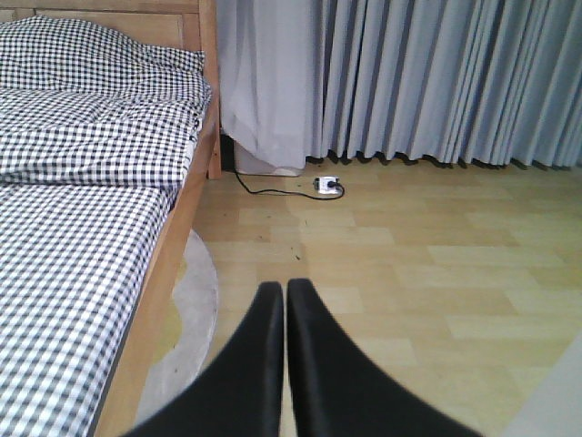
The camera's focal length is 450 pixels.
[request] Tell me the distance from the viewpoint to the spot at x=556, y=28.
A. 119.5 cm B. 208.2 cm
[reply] B. 208.2 cm
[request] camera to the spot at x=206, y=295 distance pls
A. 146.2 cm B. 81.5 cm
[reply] A. 146.2 cm
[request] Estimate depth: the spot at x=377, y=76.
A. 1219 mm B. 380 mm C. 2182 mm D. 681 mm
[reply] C. 2182 mm
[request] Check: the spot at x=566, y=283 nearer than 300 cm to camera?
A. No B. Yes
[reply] B. Yes
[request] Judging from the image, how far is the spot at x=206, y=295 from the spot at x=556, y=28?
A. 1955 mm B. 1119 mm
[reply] A. 1955 mm
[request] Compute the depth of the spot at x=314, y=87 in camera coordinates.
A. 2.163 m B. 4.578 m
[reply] A. 2.163 m
